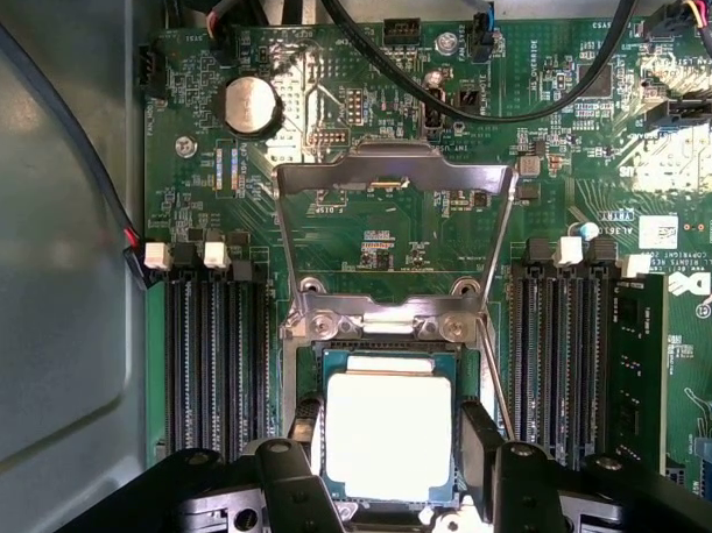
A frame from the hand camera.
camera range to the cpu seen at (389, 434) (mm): 156
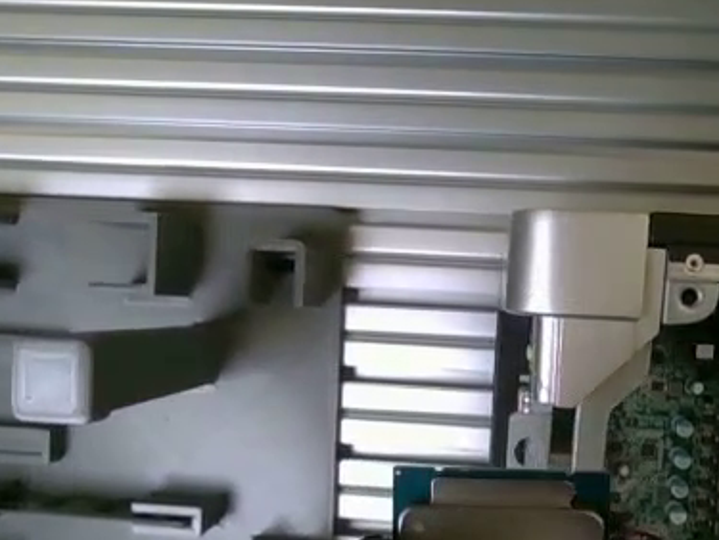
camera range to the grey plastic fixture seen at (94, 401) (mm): 253
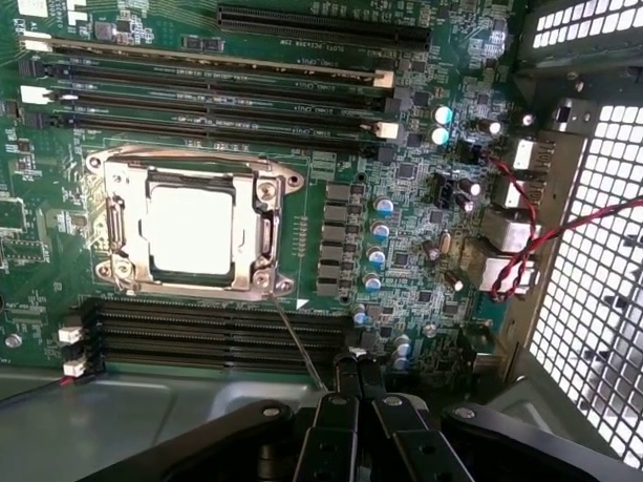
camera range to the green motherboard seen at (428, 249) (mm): 205
